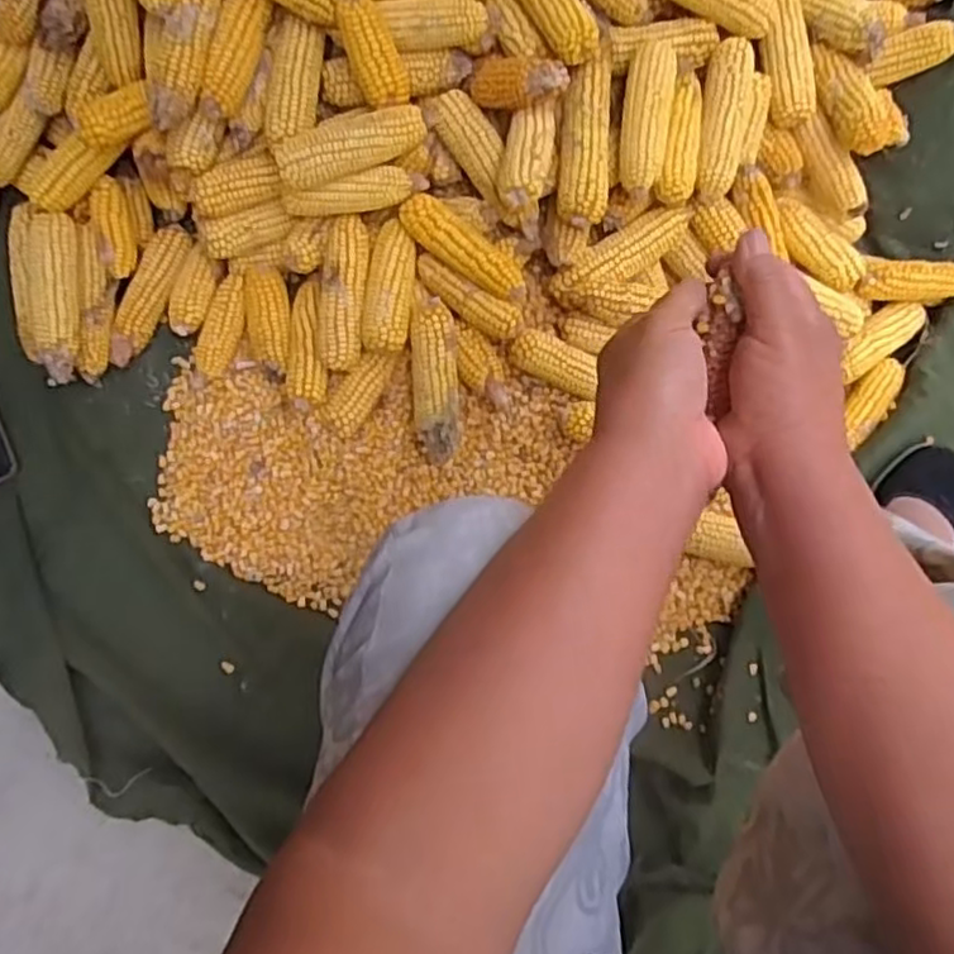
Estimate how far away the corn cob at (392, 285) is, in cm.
80.0
